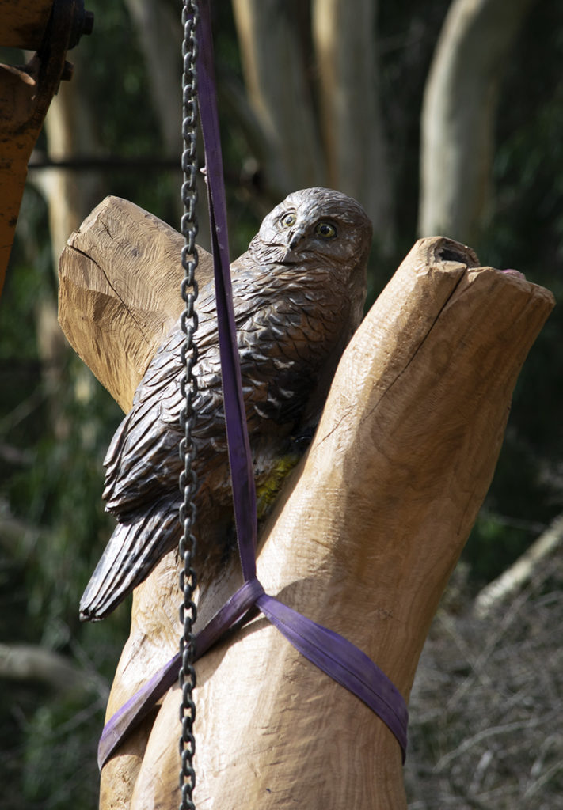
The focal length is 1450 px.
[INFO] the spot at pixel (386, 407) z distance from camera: 1.63 metres.
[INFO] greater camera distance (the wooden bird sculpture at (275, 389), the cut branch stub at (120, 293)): The cut branch stub.
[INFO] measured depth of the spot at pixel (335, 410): 1.67 metres.
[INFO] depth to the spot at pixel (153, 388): 1.81 metres.
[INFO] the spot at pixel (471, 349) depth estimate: 1.61 metres.
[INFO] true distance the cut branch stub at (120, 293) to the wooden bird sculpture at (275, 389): 0.43 metres.
